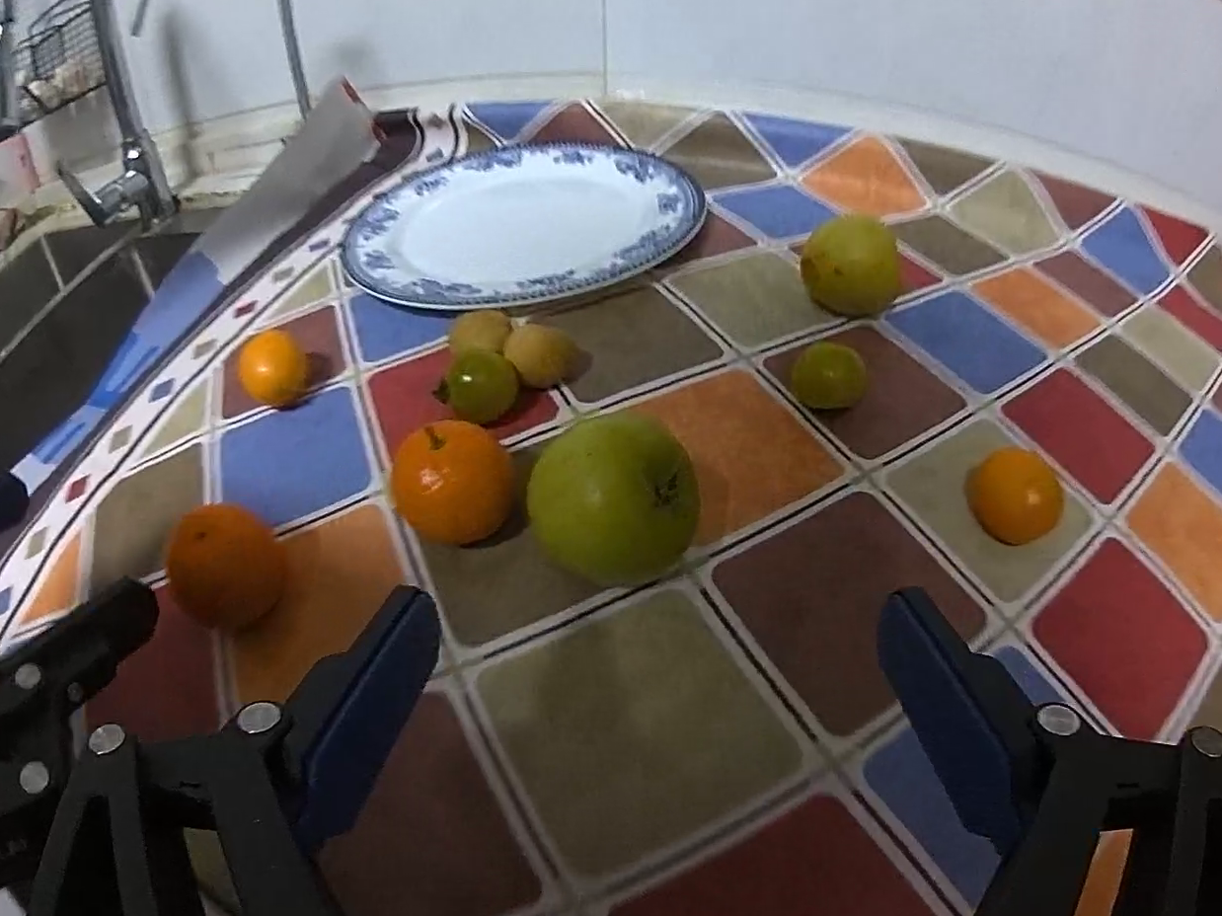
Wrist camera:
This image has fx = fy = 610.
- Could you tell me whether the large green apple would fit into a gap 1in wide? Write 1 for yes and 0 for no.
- 0
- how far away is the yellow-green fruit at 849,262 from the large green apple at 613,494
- 6.6in
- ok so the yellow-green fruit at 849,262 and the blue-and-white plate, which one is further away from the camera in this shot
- the blue-and-white plate
